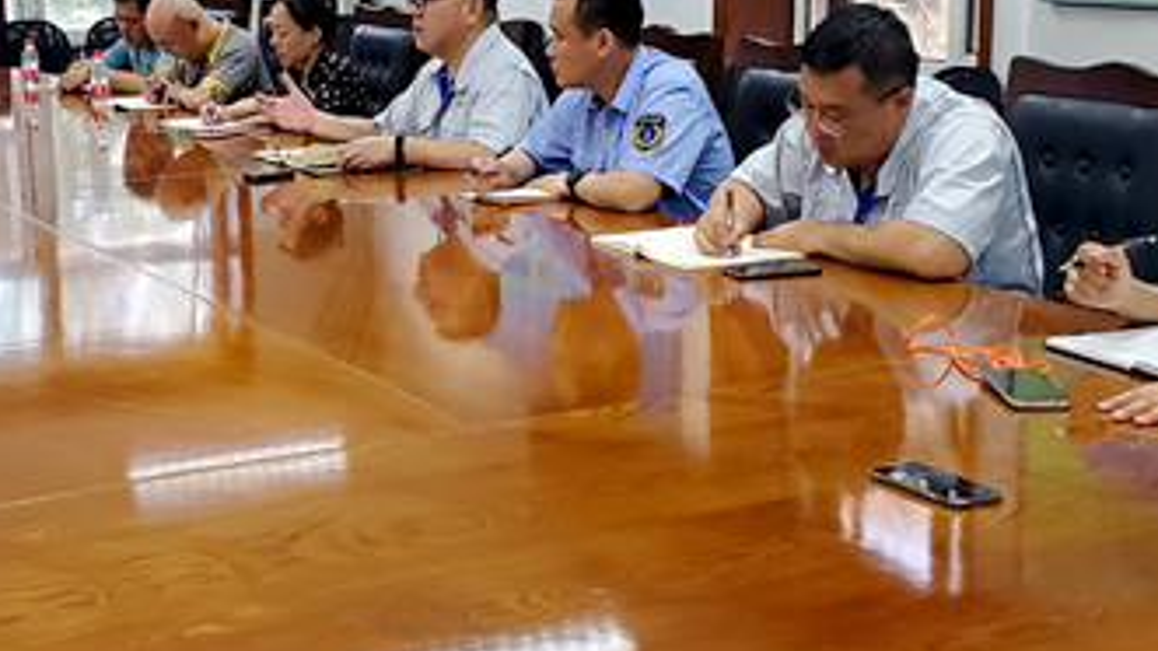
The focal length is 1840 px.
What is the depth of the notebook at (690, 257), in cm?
357.2
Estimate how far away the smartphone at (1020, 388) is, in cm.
256.0
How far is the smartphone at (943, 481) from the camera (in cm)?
215.2
